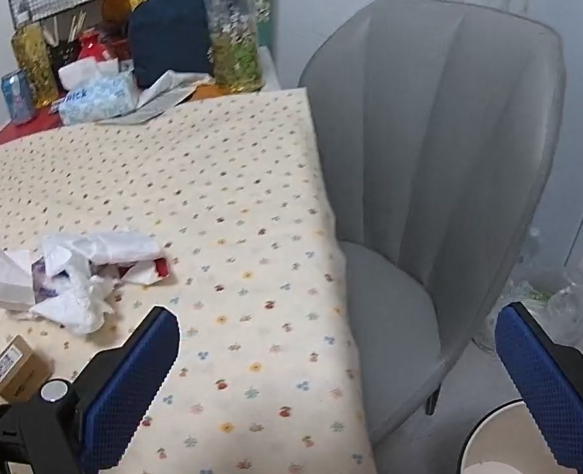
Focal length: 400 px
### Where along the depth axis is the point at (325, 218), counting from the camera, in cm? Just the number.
39.4

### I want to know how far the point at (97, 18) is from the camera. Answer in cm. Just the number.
82.4

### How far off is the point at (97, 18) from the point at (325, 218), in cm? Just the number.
86.4

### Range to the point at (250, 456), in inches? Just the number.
8.3

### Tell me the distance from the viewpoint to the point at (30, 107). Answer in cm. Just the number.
70.7

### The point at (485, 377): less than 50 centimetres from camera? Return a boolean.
False

